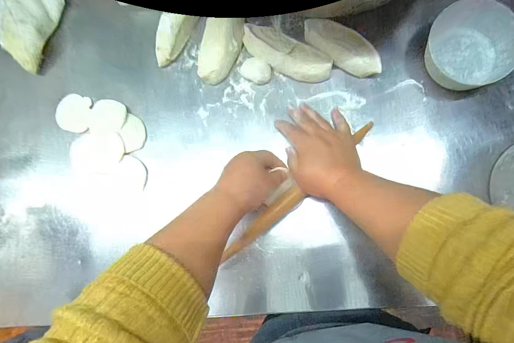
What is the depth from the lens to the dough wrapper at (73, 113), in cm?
46.3
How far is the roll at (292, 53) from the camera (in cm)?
43.4
